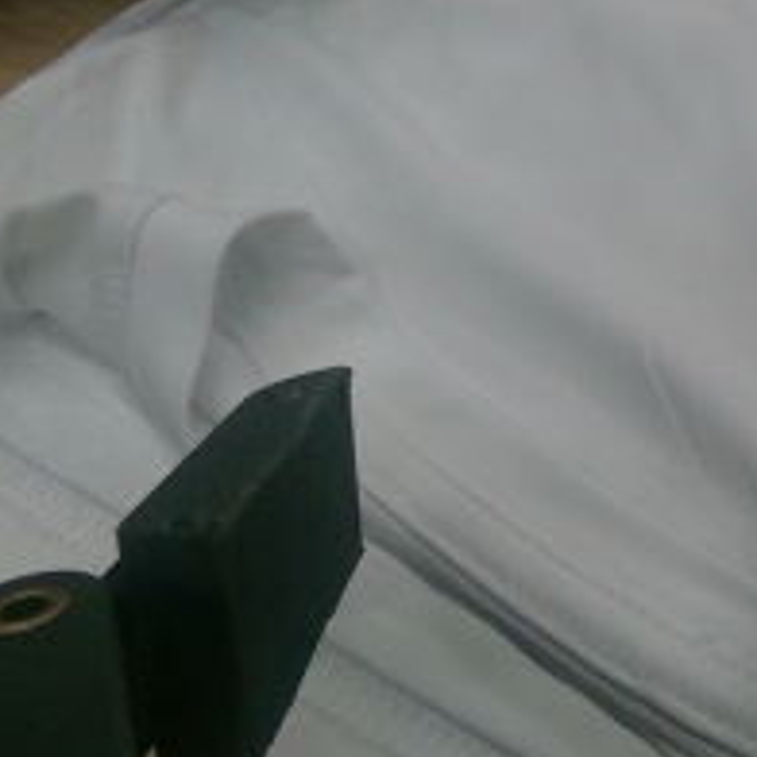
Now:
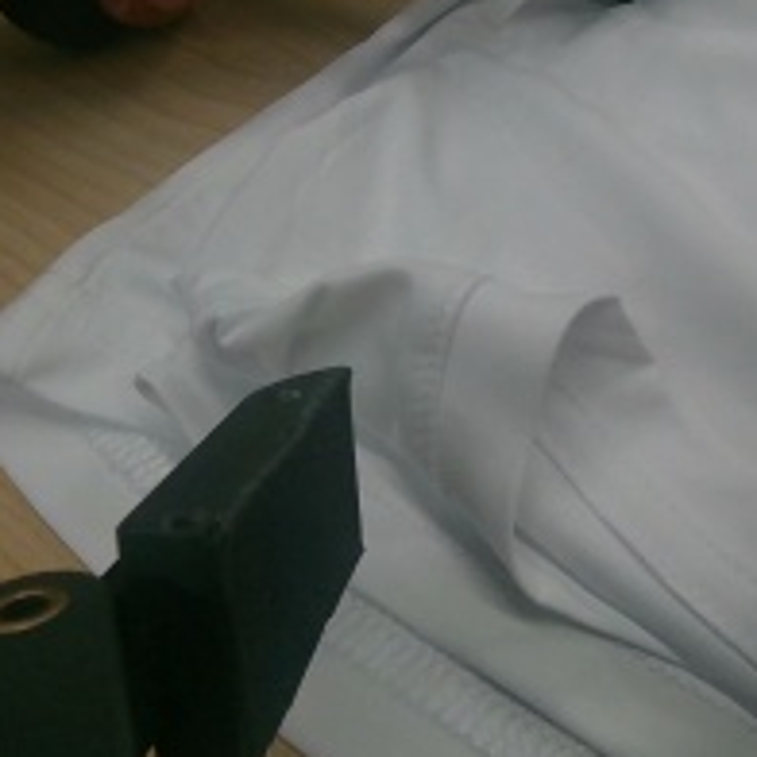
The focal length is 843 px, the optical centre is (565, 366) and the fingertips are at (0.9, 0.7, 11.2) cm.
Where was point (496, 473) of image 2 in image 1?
[178, 367]
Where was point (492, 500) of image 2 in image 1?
[176, 391]
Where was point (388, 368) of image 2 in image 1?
[94, 286]
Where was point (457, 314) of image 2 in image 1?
[138, 229]
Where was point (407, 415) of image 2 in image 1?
[107, 323]
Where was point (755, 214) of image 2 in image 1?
[474, 142]
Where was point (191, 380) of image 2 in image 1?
out of view
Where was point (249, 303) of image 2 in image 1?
out of view
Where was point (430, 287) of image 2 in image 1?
[114, 206]
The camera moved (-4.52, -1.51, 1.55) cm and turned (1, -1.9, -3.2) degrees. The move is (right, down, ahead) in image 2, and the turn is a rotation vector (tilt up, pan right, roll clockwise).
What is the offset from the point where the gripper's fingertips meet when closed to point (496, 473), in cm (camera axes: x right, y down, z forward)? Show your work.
In image 1: (178, 367)
Lens distortion: small
With the camera's turn undone = (178, 367) rotated by (-1, 1.9, 3.2) degrees = (211, 361)
Parallax in x = 211 − 496 = -285 px
Pixels from centre = 211 − 565 = -354 px
Depth = (focal length × move right − pixels from centre × move ahead) / parallax = (843 × (-4.52) − (-354) × 1.55) / (-285) = (-3810.36 − (-548.7)) / (-285) = -3261.66 / (-285) = 11.4 cm
Right of the camera = (x − centre x) × depth / focal length = (496 − 565) × 11.4 / 843 = -0.9 cm
Down from the camera = (y − centre y) × depth / focal length = (473 − 366) × 11.4 / 843 = 1.4 cm
From the fingertips = (right, down, depth) − fingertips = (-0.9, 1.4, 11.4) − (0.9, 0.7, 11.2) = (-1.8, 0.7, 0.2) cm
Would the fingertips close on that exact spot? yes
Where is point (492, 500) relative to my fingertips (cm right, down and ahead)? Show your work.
In image 1: (176, 391)
Lens distortion: small
With the camera's turn undone = (176, 391) rotated by (-1, 1.9, 3.2) degrees = (208, 385)
Parallax in x = 208 − 492 = -284 px
Pixels from centre = 208 − 565 = -357 px
Depth = (focal length × move right − pixels from centre × move ahead) / parallax = (843 × (-4.52) − (-357) × 1.55) / (-284) = (-3810.36 − (-553.35)) / (-284) = -3257.01 / (-284) = 11.5 cm
Right of the camera = (x − centre x) × depth / focal length = (492 − 565) × 11.5 / 843 = -1.0 cm
Down from the camera = (y − centre y) × depth / focal length = (500 − 366) × 11.5 / 843 = 1.8 cm
From the fingertips = (right, down, depth) − fingertips = (-1.0, 1.8, 11.5) − (0.9, 0.7, 11.2) = (-1.9, 1.1, 0.3) cm
Would the fingertips close on that exact spot? maybe
